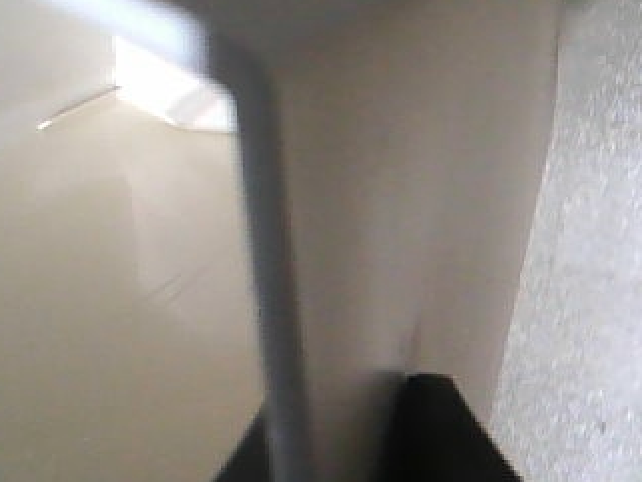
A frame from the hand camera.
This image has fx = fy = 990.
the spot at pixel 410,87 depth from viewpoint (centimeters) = 9.8
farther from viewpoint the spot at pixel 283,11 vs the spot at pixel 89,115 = spot at pixel 89,115
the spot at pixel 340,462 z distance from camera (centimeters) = 9.8
